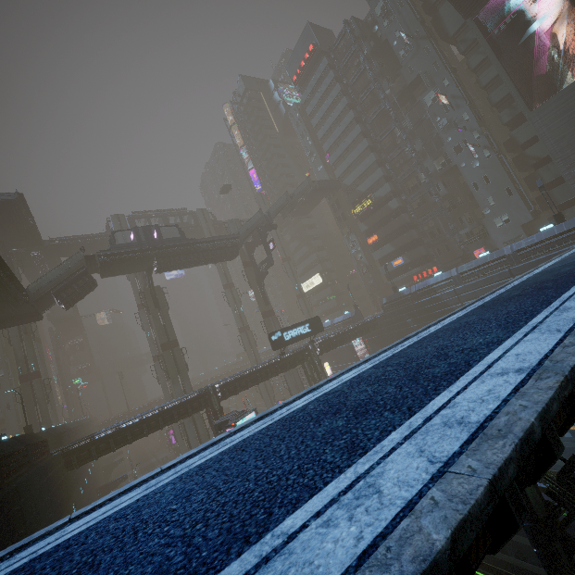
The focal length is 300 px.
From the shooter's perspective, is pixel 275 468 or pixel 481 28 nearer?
pixel 275 468

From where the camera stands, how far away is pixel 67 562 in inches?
114

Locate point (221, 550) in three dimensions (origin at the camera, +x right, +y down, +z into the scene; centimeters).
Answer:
(-46, 186, 211)

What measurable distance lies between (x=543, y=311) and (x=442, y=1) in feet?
189

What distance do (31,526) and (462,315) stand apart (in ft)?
66.6

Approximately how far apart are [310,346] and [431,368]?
36.7 m

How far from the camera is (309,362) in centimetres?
3854

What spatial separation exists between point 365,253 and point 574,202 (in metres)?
30.5

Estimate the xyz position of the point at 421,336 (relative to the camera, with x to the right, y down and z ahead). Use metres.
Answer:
(3.62, 1.32, 7.98)

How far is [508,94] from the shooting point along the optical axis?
38.1 meters

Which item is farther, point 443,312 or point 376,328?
point 376,328

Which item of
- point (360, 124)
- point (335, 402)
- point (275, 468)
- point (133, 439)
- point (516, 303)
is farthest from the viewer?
point (360, 124)

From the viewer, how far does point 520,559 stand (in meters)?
11.7

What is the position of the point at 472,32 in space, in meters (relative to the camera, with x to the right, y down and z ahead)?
(24.81, -34.10, 39.32)

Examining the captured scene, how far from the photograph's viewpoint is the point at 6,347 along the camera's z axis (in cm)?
5649

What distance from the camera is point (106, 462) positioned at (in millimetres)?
62988

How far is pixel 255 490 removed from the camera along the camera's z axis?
284cm

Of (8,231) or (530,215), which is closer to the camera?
(530,215)

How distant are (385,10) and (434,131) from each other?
21192 mm

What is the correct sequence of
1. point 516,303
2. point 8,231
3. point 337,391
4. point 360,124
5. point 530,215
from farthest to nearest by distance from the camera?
point 360,124 → point 8,231 → point 530,215 → point 516,303 → point 337,391

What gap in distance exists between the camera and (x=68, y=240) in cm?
4905

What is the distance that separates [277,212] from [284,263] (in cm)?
1887

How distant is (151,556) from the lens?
2.39m
